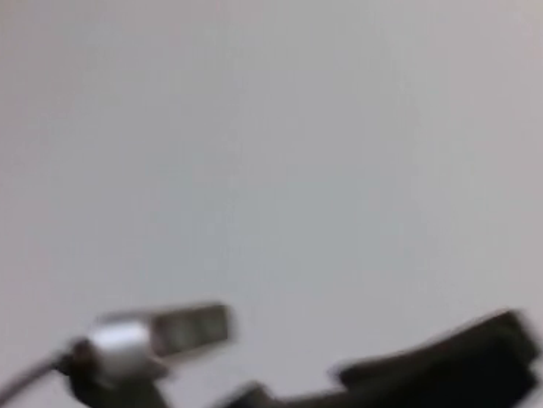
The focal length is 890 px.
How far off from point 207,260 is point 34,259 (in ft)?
0.757

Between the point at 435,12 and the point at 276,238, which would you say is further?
the point at 276,238

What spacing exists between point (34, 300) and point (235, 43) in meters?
0.385

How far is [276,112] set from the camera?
2.606ft

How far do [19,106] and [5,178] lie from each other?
8.4cm

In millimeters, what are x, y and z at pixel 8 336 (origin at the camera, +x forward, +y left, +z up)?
(1018, 300, -152)

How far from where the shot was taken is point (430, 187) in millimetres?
727

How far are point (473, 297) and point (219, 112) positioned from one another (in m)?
0.285

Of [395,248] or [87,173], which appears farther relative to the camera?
[87,173]

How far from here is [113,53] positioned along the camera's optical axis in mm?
875

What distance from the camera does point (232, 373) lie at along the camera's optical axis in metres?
0.858

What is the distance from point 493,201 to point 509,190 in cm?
1.6

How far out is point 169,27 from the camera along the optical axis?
83.8 cm

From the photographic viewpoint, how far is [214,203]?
0.842 m

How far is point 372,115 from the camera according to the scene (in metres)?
0.747

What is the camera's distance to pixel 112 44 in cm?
87.5

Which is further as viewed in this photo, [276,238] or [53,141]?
[53,141]

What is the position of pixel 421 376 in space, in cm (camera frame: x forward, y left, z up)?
(28.5, -4.9, -5.6)

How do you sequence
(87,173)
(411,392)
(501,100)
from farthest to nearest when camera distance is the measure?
(87,173) → (501,100) → (411,392)

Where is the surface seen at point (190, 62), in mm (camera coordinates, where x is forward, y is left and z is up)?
(833, 76, 132)

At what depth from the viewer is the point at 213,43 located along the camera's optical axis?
816mm

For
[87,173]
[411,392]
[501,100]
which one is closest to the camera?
[411,392]

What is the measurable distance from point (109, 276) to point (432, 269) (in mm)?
357
